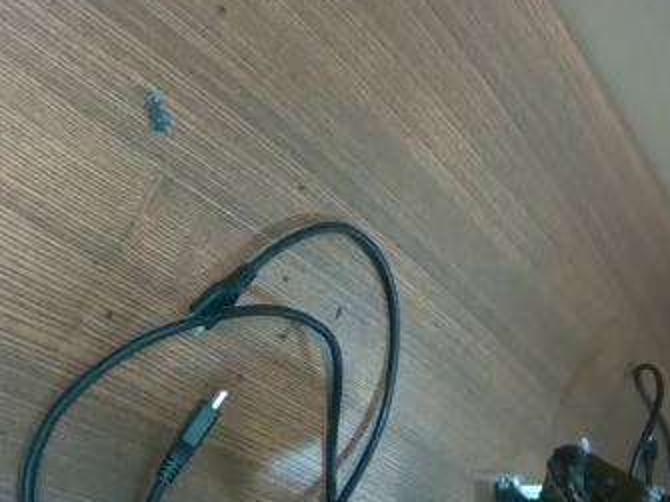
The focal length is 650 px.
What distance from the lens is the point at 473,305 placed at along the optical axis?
0.47 metres

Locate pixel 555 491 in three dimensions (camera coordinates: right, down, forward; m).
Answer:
(0.031, 0.035, 0.099)

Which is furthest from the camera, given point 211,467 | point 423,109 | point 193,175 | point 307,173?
point 423,109

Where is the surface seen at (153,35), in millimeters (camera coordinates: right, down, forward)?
(-83, -98, 284)

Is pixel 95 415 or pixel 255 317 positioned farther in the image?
pixel 255 317

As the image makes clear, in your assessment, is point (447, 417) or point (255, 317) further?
point (447, 417)

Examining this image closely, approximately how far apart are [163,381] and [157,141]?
0.379ft

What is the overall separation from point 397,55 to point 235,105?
12.3cm

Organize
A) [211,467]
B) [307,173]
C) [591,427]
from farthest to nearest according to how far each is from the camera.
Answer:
[591,427] → [307,173] → [211,467]

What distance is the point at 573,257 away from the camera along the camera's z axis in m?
0.56

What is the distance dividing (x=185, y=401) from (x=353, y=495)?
0.15 metres

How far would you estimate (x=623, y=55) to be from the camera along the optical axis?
531 millimetres

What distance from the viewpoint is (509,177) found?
486mm

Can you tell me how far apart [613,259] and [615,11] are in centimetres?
21.7

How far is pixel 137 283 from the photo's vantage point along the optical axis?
0.29 meters

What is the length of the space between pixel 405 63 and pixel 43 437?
289 millimetres

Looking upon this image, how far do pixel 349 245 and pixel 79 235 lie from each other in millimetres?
165

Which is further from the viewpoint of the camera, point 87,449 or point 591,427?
point 591,427

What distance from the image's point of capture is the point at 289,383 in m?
0.36

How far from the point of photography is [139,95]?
0.928ft

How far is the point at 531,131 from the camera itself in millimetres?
499

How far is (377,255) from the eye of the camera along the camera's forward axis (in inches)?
15.80

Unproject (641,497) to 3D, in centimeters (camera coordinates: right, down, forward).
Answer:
(3.5, 2.9, 8.2)
